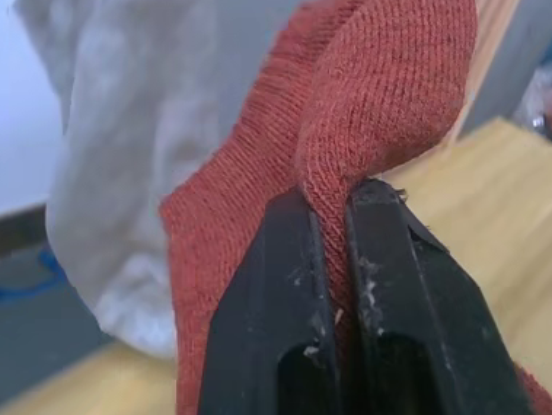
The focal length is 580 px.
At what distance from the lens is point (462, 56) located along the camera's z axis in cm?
10.5

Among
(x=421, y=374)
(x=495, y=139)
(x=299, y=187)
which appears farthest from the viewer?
(x=495, y=139)

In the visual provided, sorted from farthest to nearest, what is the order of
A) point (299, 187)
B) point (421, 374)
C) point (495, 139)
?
point (495, 139)
point (299, 187)
point (421, 374)

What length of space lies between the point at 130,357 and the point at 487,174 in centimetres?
33.7

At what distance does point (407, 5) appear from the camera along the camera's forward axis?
10.5 cm

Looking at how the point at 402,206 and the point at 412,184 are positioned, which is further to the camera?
the point at 412,184

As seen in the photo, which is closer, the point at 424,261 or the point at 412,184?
the point at 424,261

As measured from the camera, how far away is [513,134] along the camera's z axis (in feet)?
1.80

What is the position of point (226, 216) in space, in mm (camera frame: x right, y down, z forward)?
(-11, 2, 129)

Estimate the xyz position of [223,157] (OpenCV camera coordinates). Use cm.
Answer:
(-1.2, -1.2, 13.6)

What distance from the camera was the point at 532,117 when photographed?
131.5 cm

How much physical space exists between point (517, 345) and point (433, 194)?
0.436 feet

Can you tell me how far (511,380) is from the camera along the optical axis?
0.06 m

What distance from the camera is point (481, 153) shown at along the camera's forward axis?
507mm

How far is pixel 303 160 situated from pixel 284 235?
0.02m

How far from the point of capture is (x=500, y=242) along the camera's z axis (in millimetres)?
407

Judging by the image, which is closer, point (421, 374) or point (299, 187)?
point (421, 374)

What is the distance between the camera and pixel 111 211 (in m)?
0.25

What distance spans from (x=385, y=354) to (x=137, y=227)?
0.20m

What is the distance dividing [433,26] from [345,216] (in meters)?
0.04

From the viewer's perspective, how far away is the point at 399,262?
72 mm

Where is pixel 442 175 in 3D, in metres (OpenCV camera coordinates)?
(0.132, -0.026, 0.456)

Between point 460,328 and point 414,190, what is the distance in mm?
373
